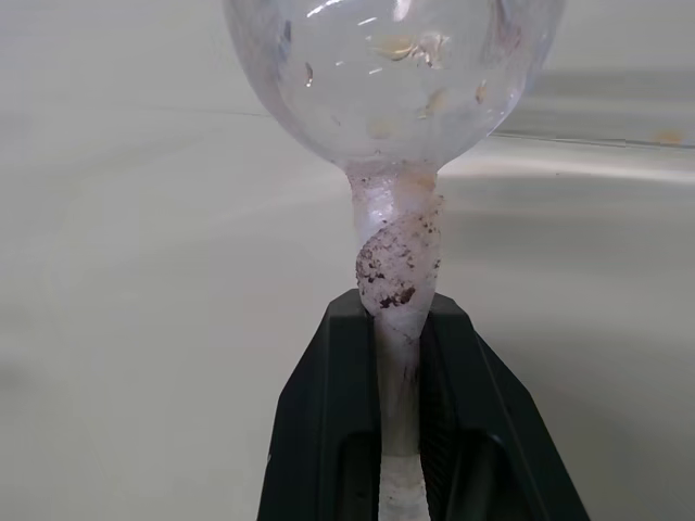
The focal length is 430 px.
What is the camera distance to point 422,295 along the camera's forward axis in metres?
0.072

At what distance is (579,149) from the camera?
162 millimetres

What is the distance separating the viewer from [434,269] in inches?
2.90

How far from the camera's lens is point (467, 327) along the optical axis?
0.239 ft

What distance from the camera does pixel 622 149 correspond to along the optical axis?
0.521 feet

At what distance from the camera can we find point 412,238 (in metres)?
0.070

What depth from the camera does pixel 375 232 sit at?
7.2 centimetres

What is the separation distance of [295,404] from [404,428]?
2.3 cm

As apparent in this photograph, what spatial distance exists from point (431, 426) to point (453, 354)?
0.012 m

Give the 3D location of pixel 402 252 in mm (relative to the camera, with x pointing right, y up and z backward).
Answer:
(10, 1, -70)

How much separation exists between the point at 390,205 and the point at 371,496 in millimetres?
45

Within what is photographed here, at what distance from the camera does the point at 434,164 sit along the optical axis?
3.14 inches

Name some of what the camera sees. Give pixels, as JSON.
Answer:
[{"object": "bowl", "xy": [390, 64]}]

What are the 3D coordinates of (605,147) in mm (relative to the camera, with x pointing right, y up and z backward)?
(100, 43, -160)

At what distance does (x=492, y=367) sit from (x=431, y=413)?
1.2 centimetres
